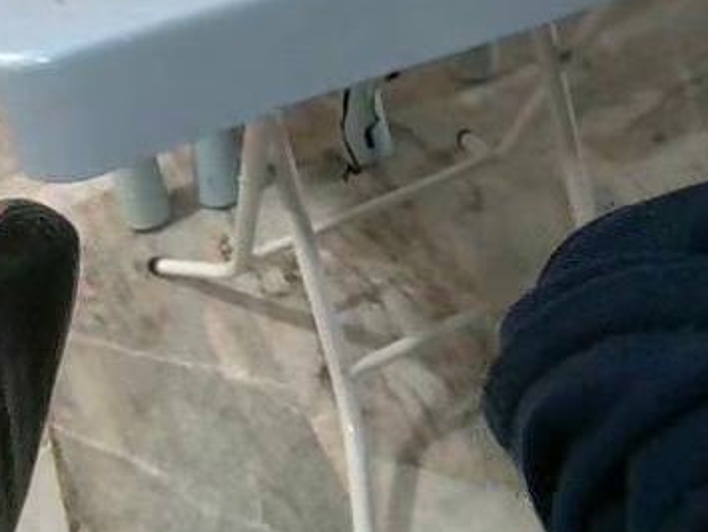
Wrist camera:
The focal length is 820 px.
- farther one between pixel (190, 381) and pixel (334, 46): pixel (190, 381)
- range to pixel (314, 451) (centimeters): 96.4
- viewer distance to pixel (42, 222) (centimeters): 9.0
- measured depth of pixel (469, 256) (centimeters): 115.2
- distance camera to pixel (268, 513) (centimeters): 91.8
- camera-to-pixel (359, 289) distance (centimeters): 112.3
